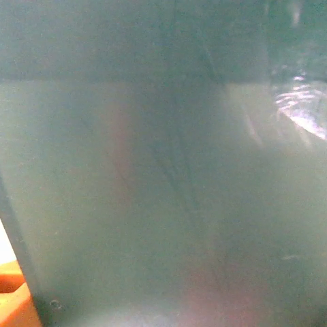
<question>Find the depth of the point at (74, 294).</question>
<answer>Roughly 61 millimetres.</answer>
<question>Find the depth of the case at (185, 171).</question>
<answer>Roughly 46 millimetres.</answer>
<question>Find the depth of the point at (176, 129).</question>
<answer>Roughly 44 millimetres.</answer>
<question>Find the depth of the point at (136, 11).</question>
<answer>Roughly 38 millimetres.</answer>
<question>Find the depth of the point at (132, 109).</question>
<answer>Roughly 43 millimetres.</answer>
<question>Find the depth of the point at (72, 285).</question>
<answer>Roughly 60 millimetres.</answer>
